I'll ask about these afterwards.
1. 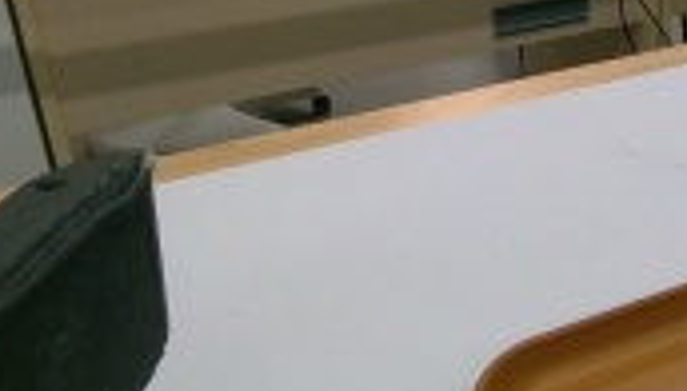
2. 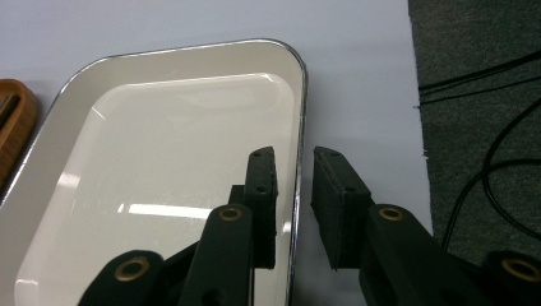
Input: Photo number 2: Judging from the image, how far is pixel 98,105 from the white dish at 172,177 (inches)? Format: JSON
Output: {"answer_in": 3.3}
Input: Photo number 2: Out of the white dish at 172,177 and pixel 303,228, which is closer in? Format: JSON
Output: {"answer": "pixel 303,228"}
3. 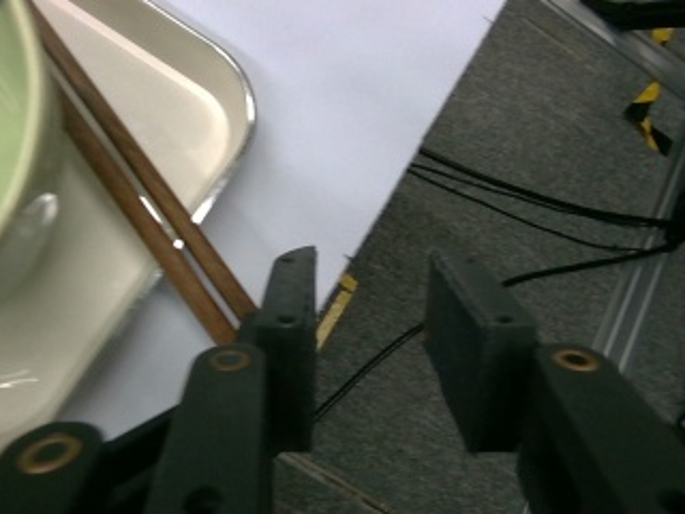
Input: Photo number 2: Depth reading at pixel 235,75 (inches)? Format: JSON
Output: {"answer_in": 6.1}
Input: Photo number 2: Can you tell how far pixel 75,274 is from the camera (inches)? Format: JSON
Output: {"answer_in": 5.1}
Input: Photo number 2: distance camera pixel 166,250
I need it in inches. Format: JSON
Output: {"answer_in": 4.8}
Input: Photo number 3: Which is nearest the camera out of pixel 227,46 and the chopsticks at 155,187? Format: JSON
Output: {"answer": "chopsticks at 155,187"}
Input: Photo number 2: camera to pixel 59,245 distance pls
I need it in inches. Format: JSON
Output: {"answer_in": 5.5}
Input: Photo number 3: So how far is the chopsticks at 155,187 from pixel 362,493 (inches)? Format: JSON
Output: {"answer_in": 29.8}
